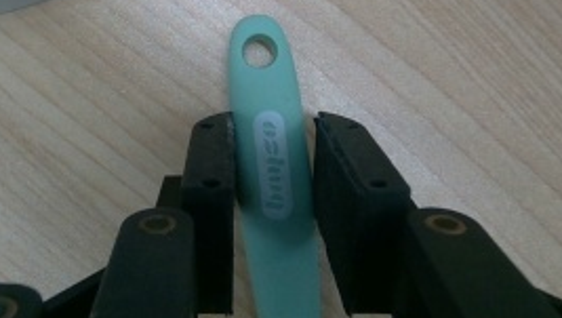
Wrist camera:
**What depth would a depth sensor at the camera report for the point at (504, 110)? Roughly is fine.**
119 millimeters

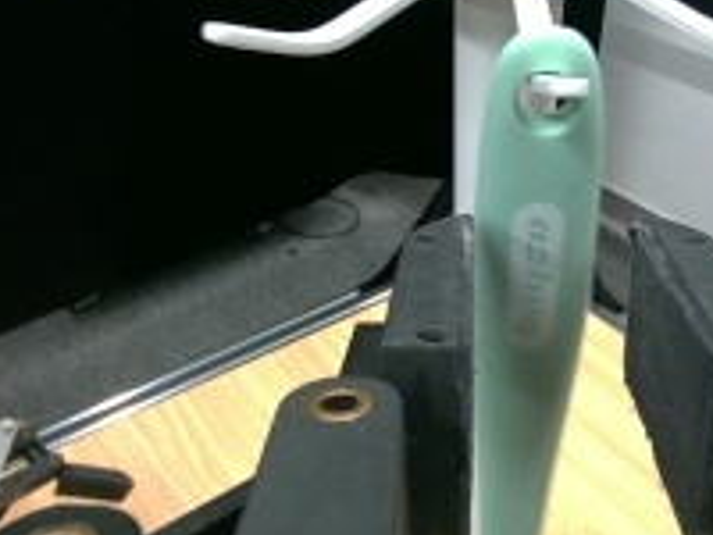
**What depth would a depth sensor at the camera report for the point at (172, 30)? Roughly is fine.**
1419 millimeters

